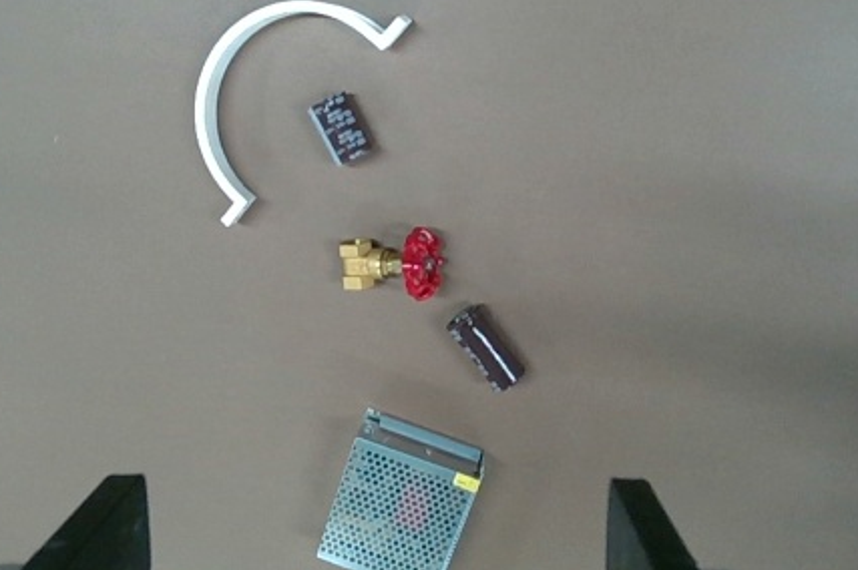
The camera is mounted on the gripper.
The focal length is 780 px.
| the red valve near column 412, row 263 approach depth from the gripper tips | 37.6 cm |
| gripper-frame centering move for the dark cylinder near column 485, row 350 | right: 5.3 cm and down: 6.4 cm |
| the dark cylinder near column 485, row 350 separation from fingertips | 41.2 cm |
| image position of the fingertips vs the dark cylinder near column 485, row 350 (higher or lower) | lower |
